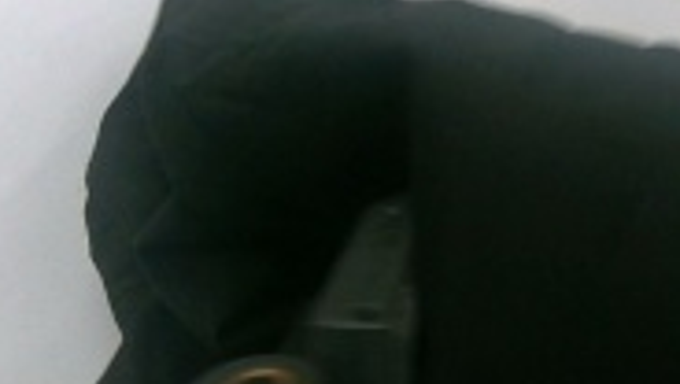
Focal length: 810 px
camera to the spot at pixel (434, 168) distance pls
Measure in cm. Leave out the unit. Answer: 9.6
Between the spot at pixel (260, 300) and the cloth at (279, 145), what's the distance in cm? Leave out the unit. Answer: 2.7
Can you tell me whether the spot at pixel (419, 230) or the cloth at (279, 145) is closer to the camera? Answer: spot at pixel (419, 230)
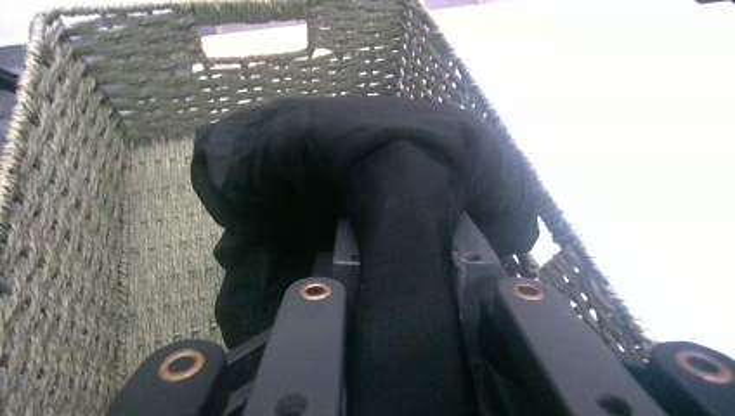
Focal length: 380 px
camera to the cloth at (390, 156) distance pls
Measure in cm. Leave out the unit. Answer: 9.4
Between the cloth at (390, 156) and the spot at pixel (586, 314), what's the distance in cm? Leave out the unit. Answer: 15.4
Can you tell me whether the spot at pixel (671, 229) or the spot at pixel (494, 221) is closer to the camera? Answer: spot at pixel (494, 221)
